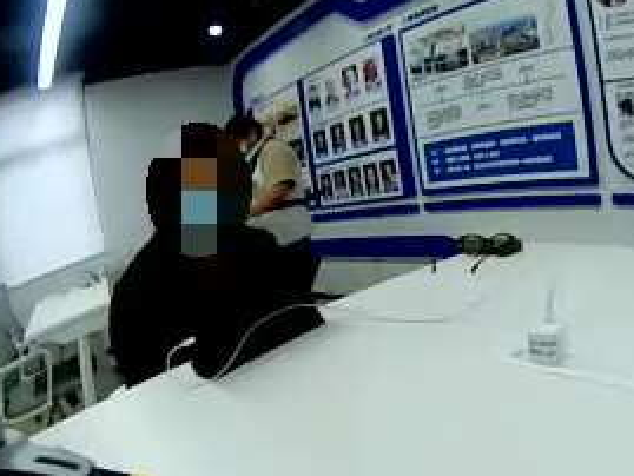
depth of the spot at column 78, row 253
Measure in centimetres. 427 cm or so.
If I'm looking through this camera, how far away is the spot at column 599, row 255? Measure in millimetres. It's roughly 882 mm from the lens.
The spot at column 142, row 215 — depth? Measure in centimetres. That's 459 cm.
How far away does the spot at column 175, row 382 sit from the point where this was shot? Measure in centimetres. 71 cm, roughly.
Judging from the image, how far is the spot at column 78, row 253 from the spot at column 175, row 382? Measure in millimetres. ~4094 mm
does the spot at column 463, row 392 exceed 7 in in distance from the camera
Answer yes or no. Yes
